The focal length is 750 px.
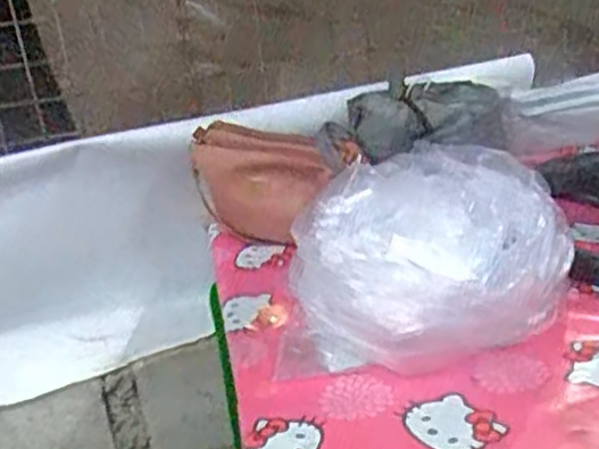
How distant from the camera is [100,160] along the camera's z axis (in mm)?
1024

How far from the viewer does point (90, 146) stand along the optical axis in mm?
1006

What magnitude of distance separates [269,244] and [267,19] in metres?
0.498

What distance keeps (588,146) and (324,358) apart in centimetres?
67.4

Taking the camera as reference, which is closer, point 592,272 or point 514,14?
point 592,272

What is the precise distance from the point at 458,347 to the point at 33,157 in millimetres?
622

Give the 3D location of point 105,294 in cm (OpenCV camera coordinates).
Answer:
(-29.1, 10.6, 113.1)

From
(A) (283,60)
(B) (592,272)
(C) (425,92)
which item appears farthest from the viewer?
(A) (283,60)

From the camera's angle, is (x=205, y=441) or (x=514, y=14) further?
(x=514, y=14)

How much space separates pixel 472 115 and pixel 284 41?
0.486 metres

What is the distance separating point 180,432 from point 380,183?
62.1 cm

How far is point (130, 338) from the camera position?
3.835 feet

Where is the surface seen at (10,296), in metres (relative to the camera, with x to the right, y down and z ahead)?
(-0.419, 0.104, 1.095)

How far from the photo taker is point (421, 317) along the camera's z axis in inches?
26.47

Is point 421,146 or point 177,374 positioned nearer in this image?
point 421,146

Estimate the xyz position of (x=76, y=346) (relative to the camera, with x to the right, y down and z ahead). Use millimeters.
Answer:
(-339, 185, 1147)

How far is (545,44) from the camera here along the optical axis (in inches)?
55.19

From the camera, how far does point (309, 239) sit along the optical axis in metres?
0.772

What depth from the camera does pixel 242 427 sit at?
682 millimetres

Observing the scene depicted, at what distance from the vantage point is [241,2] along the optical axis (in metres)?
1.330

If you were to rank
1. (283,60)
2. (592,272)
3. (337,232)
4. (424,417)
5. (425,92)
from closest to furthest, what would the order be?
(424,417)
(337,232)
(592,272)
(425,92)
(283,60)

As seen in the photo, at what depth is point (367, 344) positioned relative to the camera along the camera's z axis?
0.698 meters

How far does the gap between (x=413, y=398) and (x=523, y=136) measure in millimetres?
642
